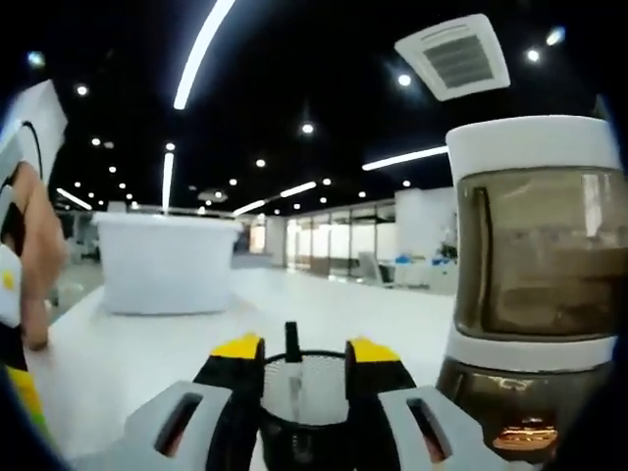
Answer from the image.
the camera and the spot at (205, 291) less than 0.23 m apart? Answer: No
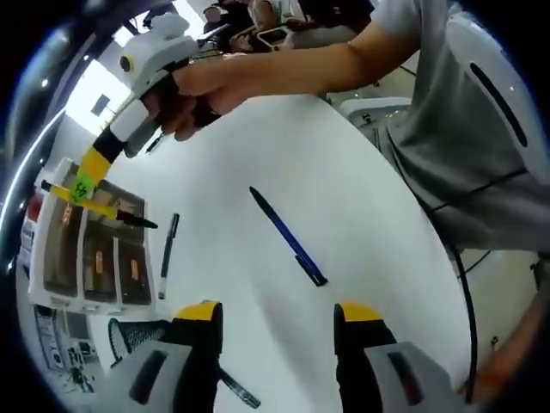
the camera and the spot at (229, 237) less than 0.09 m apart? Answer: No
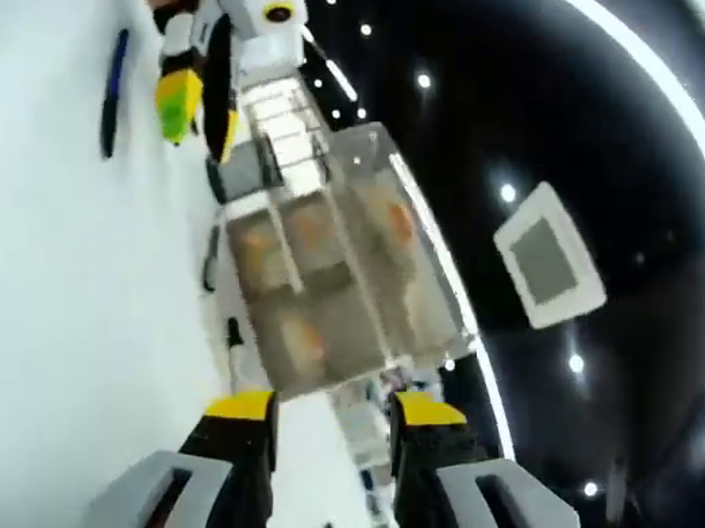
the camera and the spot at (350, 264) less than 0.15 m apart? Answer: No
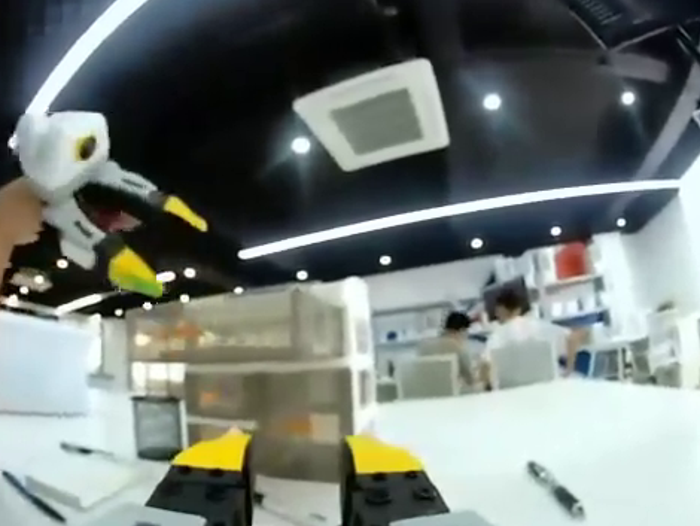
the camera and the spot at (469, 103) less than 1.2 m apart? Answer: No
